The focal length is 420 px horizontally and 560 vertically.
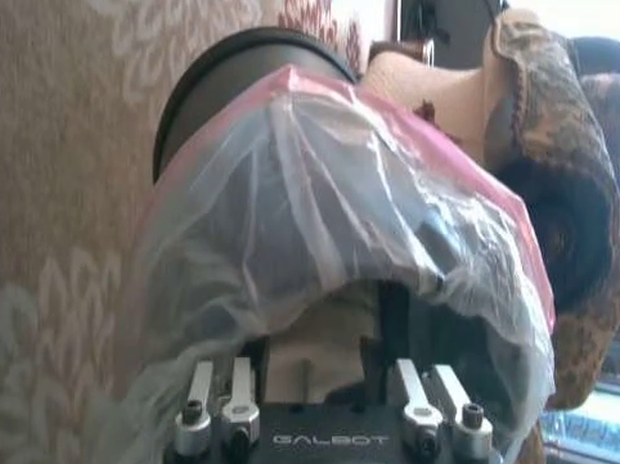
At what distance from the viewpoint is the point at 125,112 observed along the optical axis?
0.52m

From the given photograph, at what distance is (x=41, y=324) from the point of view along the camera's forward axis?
1.418ft

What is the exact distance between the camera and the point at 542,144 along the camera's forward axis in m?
0.69

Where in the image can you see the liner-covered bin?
(304, 189)

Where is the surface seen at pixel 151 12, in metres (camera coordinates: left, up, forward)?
(0.212, 0.220, 0.543)

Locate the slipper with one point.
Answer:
(323, 336)

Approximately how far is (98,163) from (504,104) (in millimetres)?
724

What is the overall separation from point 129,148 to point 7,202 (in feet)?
0.54

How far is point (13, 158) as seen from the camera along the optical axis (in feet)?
1.27

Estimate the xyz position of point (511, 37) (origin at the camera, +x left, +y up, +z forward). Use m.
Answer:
(-0.501, 0.364, 1.047)

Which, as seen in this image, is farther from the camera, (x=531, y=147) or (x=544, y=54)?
(x=544, y=54)

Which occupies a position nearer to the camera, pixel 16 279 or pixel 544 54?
pixel 16 279

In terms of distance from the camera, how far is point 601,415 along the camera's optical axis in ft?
9.83

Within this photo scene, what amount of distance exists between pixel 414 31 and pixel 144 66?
2.01 meters

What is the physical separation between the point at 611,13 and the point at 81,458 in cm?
351.0

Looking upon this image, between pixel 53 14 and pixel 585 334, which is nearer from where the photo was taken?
pixel 53 14

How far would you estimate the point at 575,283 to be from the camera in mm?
762

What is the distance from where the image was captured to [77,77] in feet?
1.47

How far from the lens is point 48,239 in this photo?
431 mm
